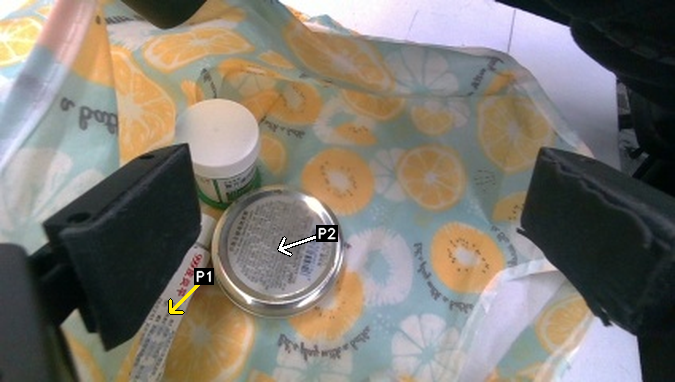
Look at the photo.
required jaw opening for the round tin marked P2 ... 0.068 meters
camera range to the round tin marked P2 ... 0.181 meters
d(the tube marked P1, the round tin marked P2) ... 0.060 meters
